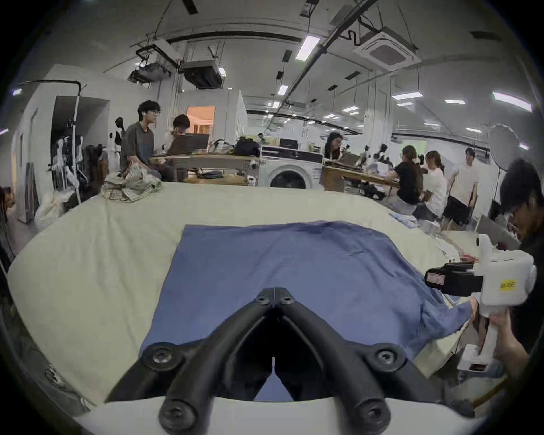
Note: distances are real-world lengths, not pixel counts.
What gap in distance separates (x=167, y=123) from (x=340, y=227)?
626.1 centimetres

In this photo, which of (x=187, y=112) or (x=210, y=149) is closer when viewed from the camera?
(x=210, y=149)

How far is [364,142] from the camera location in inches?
215.31

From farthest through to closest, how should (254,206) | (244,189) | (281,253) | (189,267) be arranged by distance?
(244,189) → (254,206) → (281,253) → (189,267)

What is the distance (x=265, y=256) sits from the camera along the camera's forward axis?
376 mm

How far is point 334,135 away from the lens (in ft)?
6.450

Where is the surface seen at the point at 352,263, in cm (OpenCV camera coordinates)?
(21.2, 12.1, 38.4)

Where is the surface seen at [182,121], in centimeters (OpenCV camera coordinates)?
(-106.5, -114.5, 153.4)

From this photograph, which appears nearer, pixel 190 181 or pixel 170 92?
pixel 190 181

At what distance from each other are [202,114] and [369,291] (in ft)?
21.853

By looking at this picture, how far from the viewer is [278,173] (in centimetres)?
142.1

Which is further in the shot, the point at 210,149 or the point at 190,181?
the point at 190,181

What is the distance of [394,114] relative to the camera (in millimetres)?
4584

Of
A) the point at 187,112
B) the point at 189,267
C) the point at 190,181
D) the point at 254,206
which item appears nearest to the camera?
the point at 189,267

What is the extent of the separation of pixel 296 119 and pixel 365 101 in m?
3.388

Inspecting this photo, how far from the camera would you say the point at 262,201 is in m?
0.770

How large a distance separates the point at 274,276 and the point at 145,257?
0.997 feet

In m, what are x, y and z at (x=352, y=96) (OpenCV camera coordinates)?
(3.634, -5.480, 5.389)

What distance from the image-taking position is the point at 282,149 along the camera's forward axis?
4.369 feet

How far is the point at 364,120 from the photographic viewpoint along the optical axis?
5294mm

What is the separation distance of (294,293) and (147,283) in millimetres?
290

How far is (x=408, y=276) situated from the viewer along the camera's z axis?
12.72 inches

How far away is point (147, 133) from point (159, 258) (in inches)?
68.68
